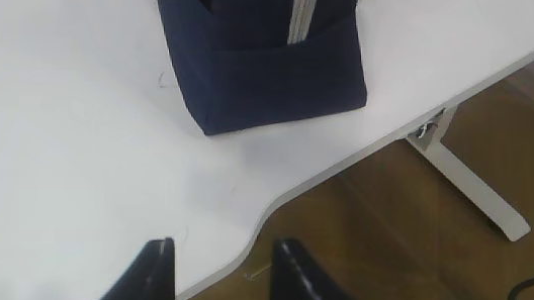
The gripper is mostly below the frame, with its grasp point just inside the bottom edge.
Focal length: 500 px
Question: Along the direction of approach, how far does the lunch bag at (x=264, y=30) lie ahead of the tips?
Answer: 217 mm

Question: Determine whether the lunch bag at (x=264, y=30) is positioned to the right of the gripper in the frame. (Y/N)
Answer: Y

